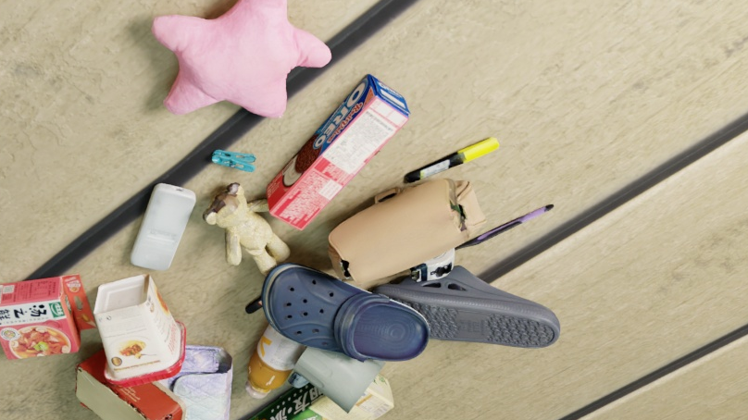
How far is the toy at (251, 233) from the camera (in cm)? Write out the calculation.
Edges: (223, 187), (268, 271)
True size ≈ 12.5 cm
Size in pixels = sqrt((268 - 223)^2 + (271 - 187)^2) = 95 px
Focal length ≈ 850 px
Depth = focal length * true size / size in pixels = 850 * 12.5 / 95 = 111.8 cm
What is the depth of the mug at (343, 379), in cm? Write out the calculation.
Edges: (305, 348), (364, 394)
True size ≈ 10.9 cm
Size in pixels = sqrt((364 - 305)^2 + (394 - 348)^2) = 75 px
Depth = focal length * true size / size in pixels = 850 * 10.9 / 75 = 123.5 cm
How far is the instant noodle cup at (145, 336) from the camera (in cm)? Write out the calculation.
Edges: (140, 274), (140, 384)
True size ≈ 15.3 cm
Size in pixels = 384 - 274 = 110 px
Depth = focal length * true size / size in pixels = 850 * 15.3 / 110 = 118.2 cm
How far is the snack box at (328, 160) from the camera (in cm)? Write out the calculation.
Edges: (394, 90), (277, 219)
True size ≈ 21.2 cm
Size in pixels = sqrt((394 - 277)^2 + (219 - 90)^2) = 174 px
Depth = focal length * true size / size in pixels = 850 * 21.2 / 174 = 103.6 cm
